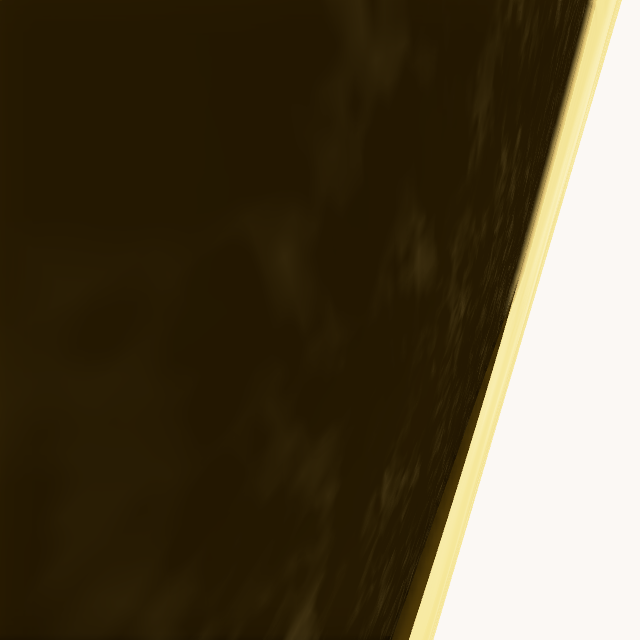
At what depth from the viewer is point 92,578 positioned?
0.278ft

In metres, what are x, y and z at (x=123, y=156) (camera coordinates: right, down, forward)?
(-0.037, -0.030, 0.067)

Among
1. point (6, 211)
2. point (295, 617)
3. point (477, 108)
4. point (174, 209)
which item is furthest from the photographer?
point (477, 108)

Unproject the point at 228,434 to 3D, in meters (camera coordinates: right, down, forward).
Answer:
(-0.029, 0.036, 0.115)

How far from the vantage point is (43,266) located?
0.06 meters

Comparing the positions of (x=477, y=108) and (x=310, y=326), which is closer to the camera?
(x=310, y=326)

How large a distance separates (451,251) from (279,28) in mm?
256

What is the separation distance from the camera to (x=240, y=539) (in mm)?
137

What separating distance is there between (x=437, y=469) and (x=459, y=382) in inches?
6.83

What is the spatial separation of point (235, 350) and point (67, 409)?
4.5 centimetres

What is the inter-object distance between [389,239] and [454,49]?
114mm

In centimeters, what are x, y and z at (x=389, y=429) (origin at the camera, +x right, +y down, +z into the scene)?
(5.5, 8.7, 28.6)

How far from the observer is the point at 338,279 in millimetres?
151

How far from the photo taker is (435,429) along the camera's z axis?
1.654ft

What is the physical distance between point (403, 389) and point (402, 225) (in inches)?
5.71

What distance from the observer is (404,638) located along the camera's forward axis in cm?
71.7

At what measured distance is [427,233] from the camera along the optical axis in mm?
242

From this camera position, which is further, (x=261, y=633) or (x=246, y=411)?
(x=261, y=633)

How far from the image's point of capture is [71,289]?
0.07 metres

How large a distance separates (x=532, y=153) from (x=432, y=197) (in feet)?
1.99

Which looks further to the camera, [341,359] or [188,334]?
[341,359]

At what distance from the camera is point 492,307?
0.77 meters

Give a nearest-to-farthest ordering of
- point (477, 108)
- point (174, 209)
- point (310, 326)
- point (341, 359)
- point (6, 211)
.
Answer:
1. point (6, 211)
2. point (174, 209)
3. point (310, 326)
4. point (341, 359)
5. point (477, 108)
